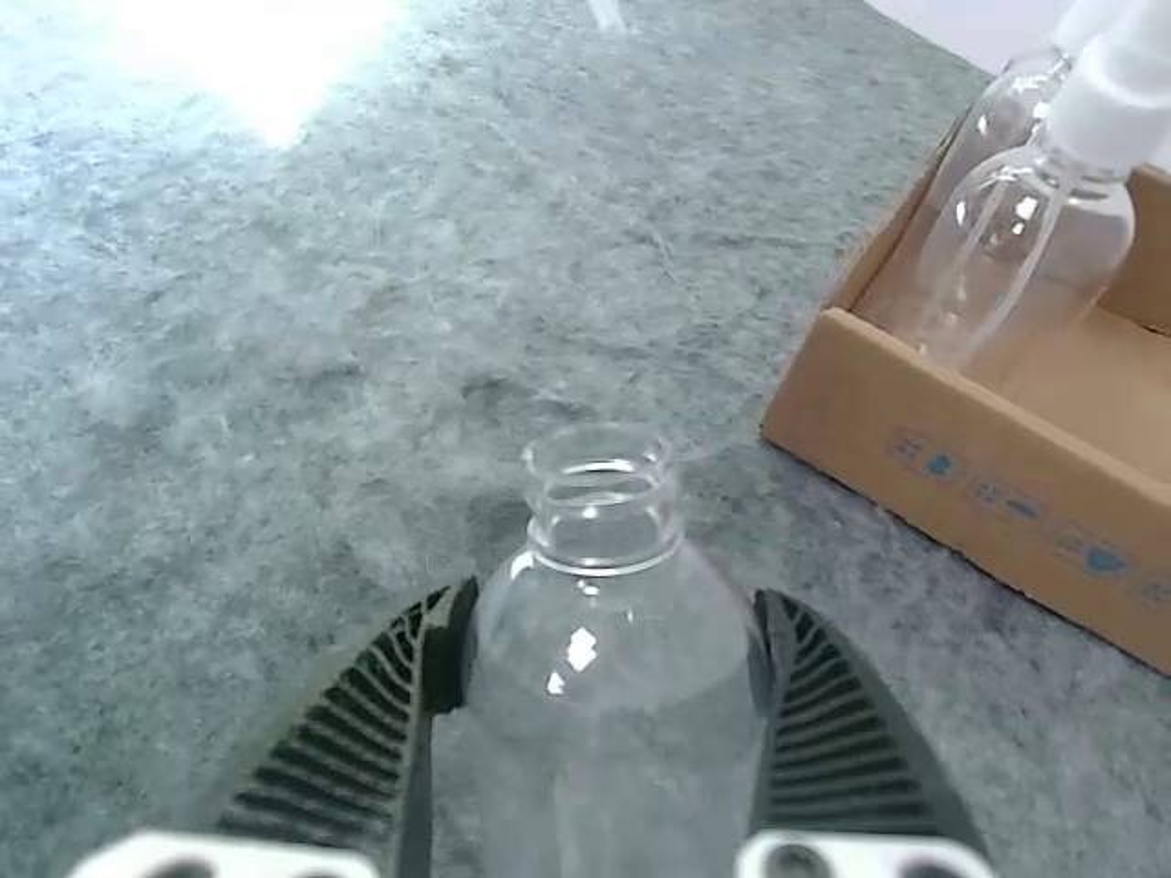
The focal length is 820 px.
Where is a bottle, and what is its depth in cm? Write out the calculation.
Pixel: (615, 690)
Edge pixels: (469, 651), (763, 651)
Apparent size = 763 - 469 = 294 px
Actual size: about 4.2 cm
Depth = focal length * actual size / apparent size = 820 * 4.2 / 294 = 11.7 cm
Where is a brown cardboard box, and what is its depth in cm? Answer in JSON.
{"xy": [1043, 485], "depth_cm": 21.0}
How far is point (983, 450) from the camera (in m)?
0.214
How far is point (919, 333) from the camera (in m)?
0.228
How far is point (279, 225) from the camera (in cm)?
28.7
